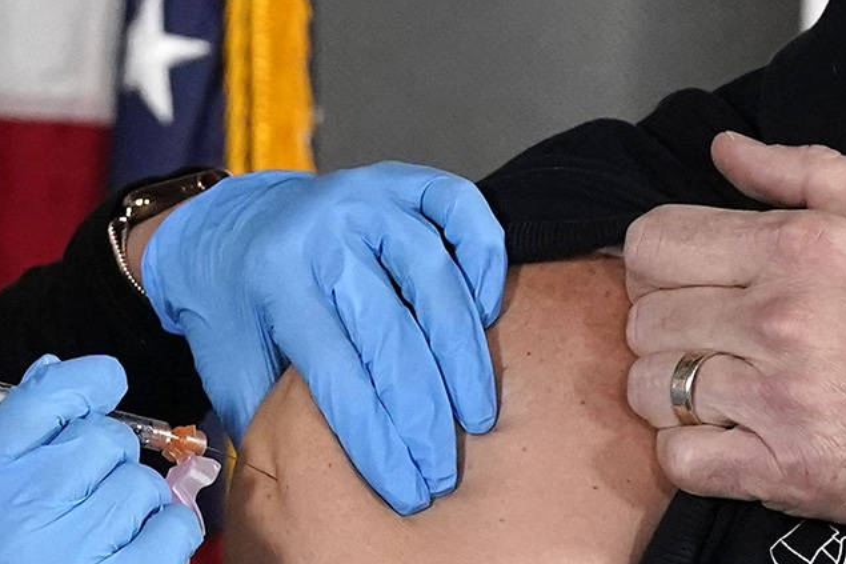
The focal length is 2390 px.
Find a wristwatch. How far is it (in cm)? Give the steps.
Position in the image: (152, 207)
Edge pixels: (113, 250), (223, 170)
Apparent size = sqrt((223 - 113)**2 + (250 - 170)**2) = 136 px
True size ~ 5.2 cm
Distance = focal length * true size / apparent size = 2390 * 5.2 / 136 = 91.4 cm
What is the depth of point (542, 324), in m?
0.795
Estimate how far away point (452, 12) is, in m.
1.223
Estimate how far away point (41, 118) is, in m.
1.110
